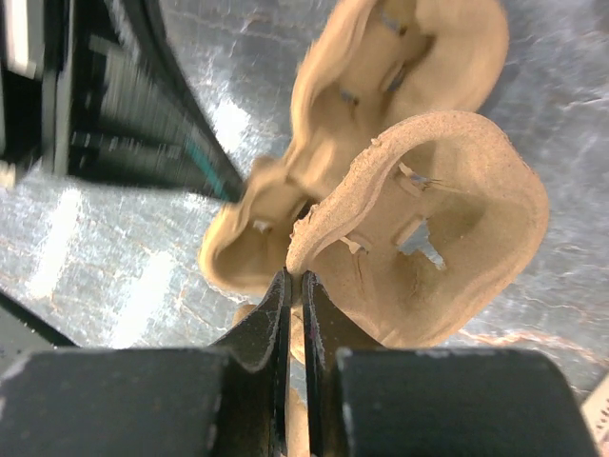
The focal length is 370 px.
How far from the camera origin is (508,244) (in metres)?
0.161

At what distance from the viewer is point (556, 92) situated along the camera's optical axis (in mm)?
220

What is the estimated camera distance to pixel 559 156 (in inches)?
9.08

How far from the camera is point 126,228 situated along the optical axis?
0.337 metres

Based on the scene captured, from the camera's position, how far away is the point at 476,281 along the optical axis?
0.170m

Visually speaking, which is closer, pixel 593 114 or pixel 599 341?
pixel 593 114

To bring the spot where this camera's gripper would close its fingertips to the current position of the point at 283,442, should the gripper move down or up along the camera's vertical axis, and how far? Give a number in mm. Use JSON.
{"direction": "down", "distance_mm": 19}

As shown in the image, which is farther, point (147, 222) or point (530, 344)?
point (147, 222)

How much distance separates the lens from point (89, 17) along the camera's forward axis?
12.5 centimetres

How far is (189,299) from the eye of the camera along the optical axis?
345mm

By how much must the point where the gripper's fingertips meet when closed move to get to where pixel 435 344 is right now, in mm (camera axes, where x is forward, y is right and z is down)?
(31, 66, 35)

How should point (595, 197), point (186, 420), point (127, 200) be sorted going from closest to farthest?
1. point (186, 420)
2. point (595, 197)
3. point (127, 200)

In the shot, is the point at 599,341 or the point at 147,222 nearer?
the point at 599,341

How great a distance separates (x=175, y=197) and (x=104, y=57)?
185mm

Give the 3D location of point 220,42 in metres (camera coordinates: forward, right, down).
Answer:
(0.260, -0.058, -0.132)

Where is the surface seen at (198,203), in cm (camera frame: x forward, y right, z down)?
(30.8, -8.6, -2.2)

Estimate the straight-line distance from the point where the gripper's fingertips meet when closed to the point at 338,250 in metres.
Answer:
0.028

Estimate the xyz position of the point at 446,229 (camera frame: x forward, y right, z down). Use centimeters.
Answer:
(17.8, 6.9, 0.0)

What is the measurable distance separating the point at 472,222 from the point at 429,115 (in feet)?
0.225

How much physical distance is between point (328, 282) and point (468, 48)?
12.7 cm

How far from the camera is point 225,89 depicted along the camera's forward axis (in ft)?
0.887

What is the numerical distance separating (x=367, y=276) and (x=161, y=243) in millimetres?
222

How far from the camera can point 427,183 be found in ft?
0.542

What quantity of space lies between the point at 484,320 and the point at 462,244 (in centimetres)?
13.6

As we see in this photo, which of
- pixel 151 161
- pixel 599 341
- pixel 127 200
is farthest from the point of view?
pixel 127 200

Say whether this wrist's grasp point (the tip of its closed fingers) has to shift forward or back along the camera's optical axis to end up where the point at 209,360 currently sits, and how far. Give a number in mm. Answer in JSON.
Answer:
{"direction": "back", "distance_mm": 116}

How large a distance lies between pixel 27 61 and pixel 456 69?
0.176 m
